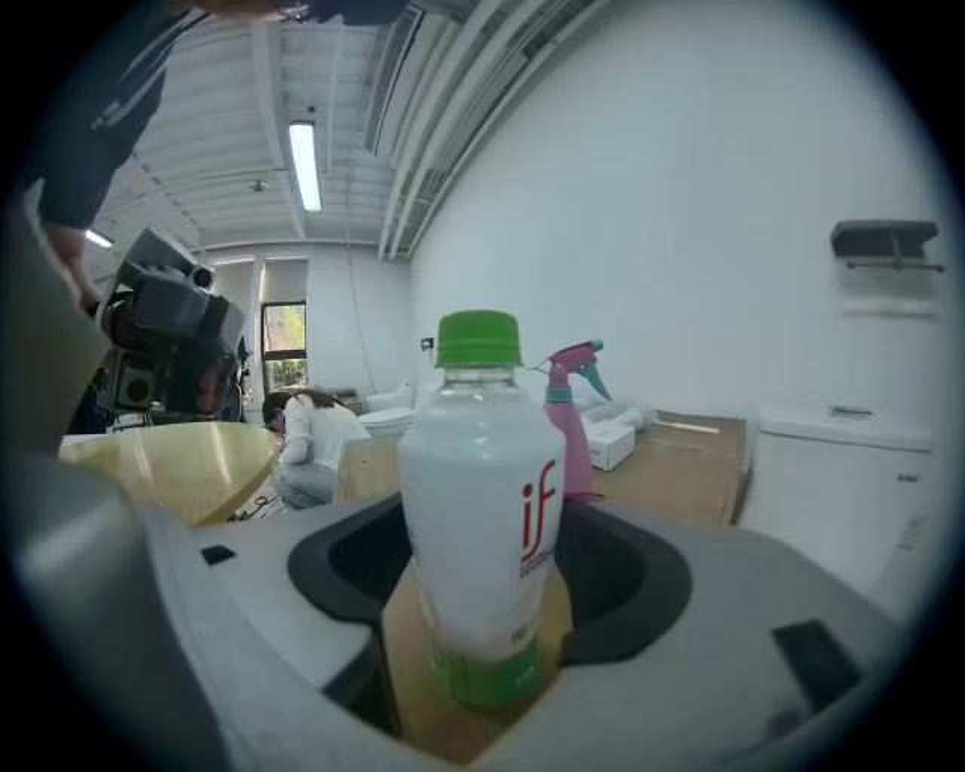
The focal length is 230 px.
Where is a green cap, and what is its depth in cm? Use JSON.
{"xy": [471, 336], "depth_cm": 7.2}
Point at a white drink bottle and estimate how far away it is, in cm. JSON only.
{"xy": [480, 540], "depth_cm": 6.1}
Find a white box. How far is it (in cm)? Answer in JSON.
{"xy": [611, 441], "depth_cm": 30.9}
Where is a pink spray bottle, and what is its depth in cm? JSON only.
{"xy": [578, 358], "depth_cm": 21.7}
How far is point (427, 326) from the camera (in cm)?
225.2
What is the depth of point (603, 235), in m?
0.62
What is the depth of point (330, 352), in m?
2.51
